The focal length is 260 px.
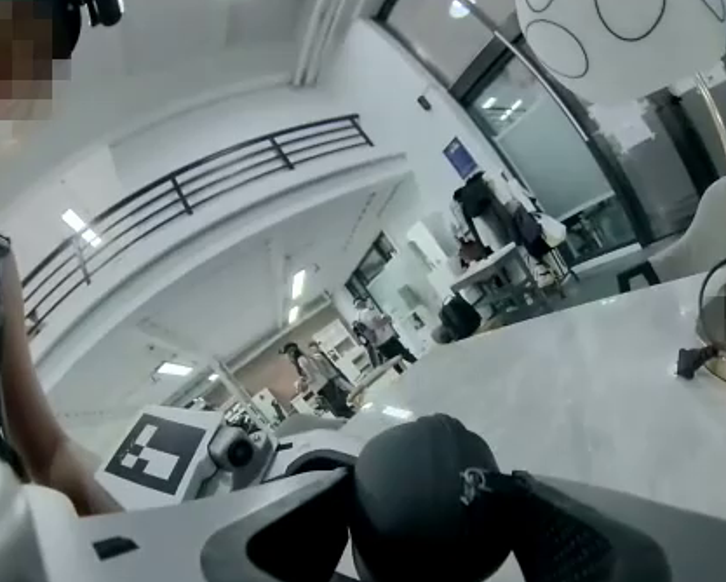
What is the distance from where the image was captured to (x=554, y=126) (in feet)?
6.916

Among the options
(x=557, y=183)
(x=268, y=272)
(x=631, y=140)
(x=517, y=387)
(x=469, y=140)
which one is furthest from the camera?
(x=268, y=272)

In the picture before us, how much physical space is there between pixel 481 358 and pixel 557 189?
2.913 metres

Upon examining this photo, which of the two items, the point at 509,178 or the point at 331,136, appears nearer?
the point at 509,178

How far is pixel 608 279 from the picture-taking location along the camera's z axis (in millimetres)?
1777

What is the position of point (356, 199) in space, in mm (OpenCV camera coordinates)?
(-117, -1233, 3618)

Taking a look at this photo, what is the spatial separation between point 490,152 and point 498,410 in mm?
3177

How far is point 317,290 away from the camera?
18.852ft

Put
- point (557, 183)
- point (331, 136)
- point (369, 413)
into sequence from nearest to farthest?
point (369, 413)
point (557, 183)
point (331, 136)

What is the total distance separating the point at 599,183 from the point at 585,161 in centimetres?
26.9

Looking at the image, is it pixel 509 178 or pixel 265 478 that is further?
pixel 509 178

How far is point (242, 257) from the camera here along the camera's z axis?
326.6 centimetres

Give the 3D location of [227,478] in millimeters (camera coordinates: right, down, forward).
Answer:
(-89, 107, 132)

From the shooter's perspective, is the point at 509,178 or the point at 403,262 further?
the point at 403,262

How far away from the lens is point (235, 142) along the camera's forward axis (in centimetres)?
317.2

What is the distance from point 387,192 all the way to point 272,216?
199.5cm

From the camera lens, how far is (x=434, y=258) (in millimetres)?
3550

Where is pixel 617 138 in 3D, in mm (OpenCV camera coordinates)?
(2180, -1585, 1640)

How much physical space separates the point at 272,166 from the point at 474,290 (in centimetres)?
277.4

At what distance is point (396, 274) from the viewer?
429.9cm

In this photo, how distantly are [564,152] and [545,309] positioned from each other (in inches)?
66.51

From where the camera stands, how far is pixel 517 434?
0.768ft

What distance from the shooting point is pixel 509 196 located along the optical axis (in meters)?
2.331
